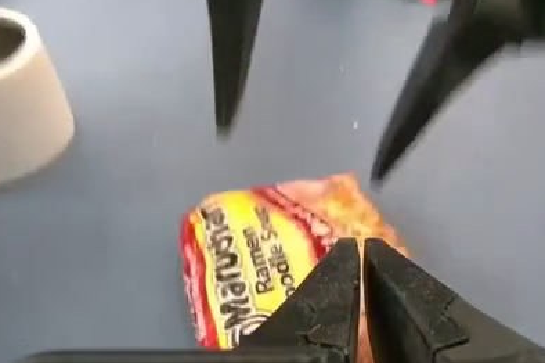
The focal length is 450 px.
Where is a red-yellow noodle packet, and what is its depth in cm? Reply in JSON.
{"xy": [259, 232], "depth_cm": 21.8}
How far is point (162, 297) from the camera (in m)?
0.24
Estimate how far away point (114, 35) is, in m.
0.42
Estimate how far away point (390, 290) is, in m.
0.08
